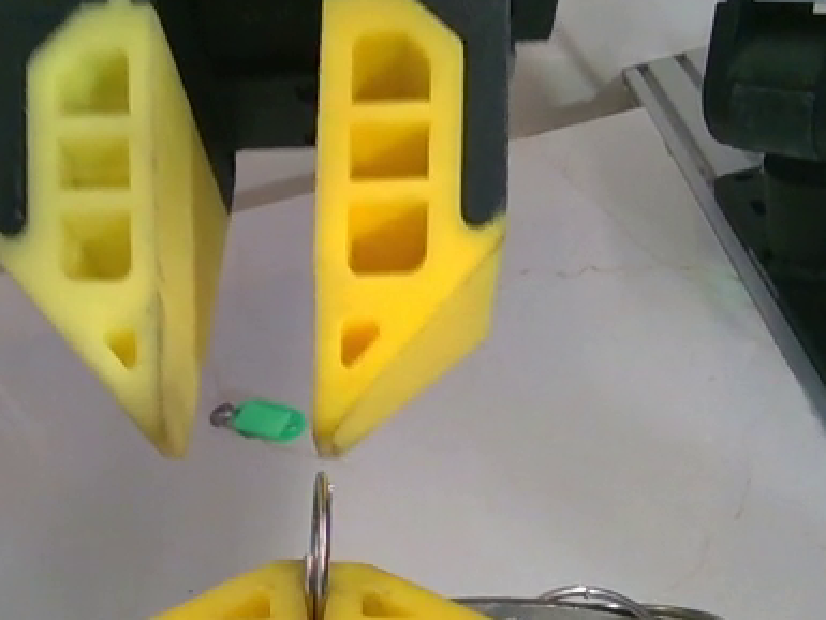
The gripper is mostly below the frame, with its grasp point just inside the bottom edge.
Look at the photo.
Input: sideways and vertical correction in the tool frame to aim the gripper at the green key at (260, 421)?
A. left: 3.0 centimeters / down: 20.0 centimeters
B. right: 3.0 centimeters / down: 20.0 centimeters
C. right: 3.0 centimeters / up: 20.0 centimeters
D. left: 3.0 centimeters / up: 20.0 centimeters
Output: A
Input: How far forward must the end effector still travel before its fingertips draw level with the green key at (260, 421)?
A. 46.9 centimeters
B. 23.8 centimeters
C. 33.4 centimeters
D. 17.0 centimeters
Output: C
